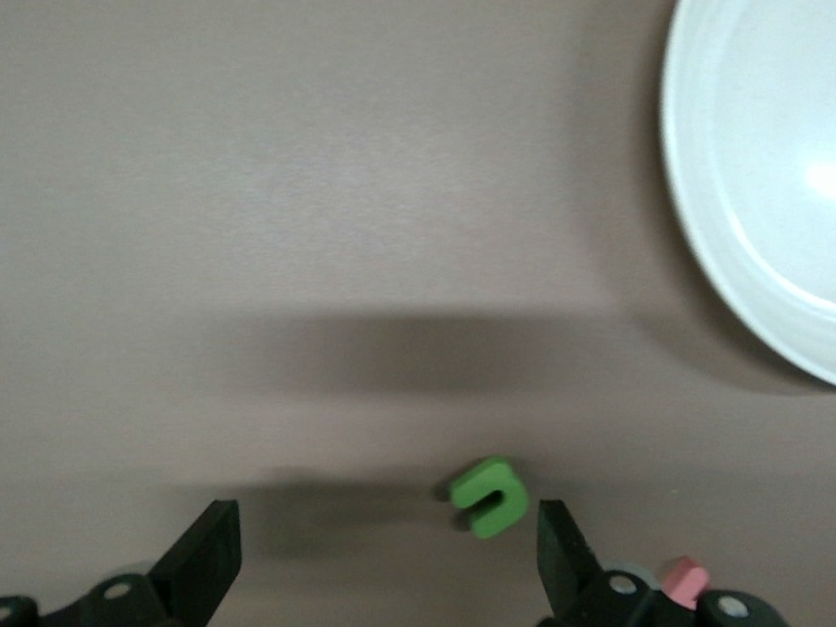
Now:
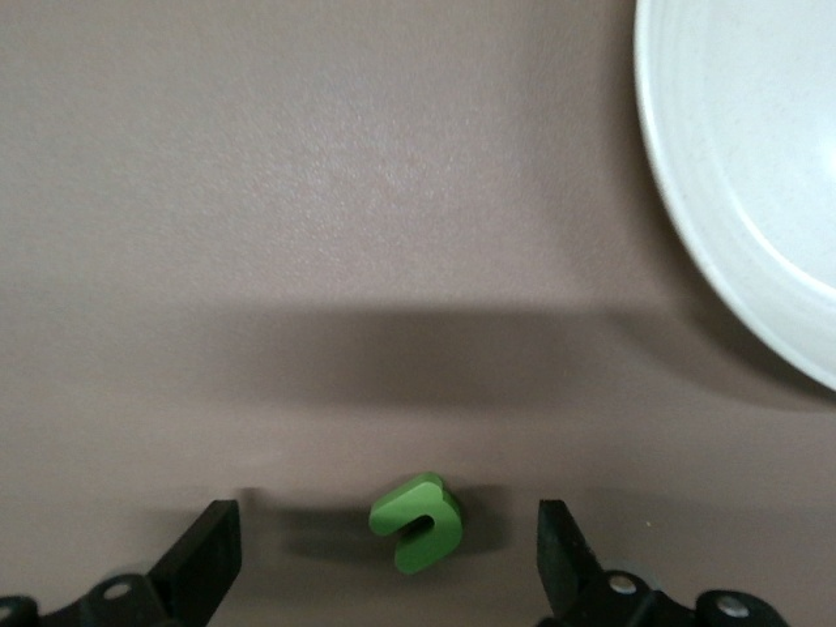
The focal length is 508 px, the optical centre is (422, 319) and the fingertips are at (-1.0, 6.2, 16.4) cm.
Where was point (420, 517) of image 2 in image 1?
[493, 492]
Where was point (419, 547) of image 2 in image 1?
[492, 517]
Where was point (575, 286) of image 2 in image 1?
[600, 292]
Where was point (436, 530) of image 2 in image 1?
[507, 503]
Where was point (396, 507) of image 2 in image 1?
[474, 484]
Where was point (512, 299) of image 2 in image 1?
[533, 300]
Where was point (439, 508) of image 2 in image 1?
[509, 484]
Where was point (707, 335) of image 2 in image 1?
[718, 334]
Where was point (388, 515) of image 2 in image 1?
[468, 491]
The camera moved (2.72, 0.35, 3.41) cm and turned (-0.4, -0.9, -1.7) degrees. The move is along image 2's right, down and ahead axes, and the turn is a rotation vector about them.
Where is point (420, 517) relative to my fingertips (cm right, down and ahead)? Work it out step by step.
Match in image 1: (493, 492)
Lens distortion: small
Corrected for the turn = (493, 492) rotated by (0.4, 0.9, 1.7) degrees = (496, 491)
Parallax in x = 496 - 420 = 76 px
Pixels from centre = 496 - 422 = 74 px
Depth = (focal length * move right - pixels from centre * move ahead) / parallax = (508 * 2.72 - 74 * 3.41) / 76 = (1381.76 - 252.34) / 76 = 1129.42 / 76 = 14.9 cm
Right of the camera = (x - centre x) * depth / focal length = (420 - 422) * 14.9 / 508 = -0.1 cm
Down from the camera = (y - centre y) * depth / focal length = (517 - 319) * 14.9 / 508 = 5.8 cm
Offset = (right, down, depth) - fingertips = (-0.1, 5.8, 14.9) - (-1.0, 6.2, 16.4) = (0.9, -0.4, -1.5) cm
Would closing now pinch that exact spot? yes
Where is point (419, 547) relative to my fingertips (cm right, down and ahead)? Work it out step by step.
Match in image 1: (492, 517)
Lens distortion: small
Corrected for the turn = (492, 517) rotated by (0.4, 0.9, 1.7) degrees = (494, 515)
Parallax in x = 494 - 419 = 75 px
Pixels from centre = 494 - 422 = 72 px
Depth = (focal length * move right - pixels from centre * move ahead) / parallax = (508 * 2.72 - 72 * 3.41) / 75 = (1381.76 - 245.52) / 75 = 1136.24 / 75 = 15.1 cm
Right of the camera = (x - centre x) * depth / focal length = (419 - 422) * 15.1 / 508 = -0.1 cm
Down from the camera = (y - centre y) * depth / focal length = (547 - 319) * 15.1 / 508 = 6.8 cm
Offset = (right, down, depth) - fingertips = (-0.1, 6.8, 15.1) - (-1.0, 6.2, 16.4) = (0.9, 0.6, -1.3) cm
Would closing now pinch that exact spot? yes
